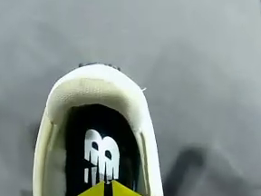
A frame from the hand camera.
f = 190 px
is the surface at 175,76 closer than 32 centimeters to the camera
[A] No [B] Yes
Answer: B
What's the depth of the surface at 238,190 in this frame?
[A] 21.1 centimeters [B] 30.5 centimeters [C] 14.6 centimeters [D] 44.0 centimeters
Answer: A
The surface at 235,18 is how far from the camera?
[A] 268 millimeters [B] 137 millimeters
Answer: A
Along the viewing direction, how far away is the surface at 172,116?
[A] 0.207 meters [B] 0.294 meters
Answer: A
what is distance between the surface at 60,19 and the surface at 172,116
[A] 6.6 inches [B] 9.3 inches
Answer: A
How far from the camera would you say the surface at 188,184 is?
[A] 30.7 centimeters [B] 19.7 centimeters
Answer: B
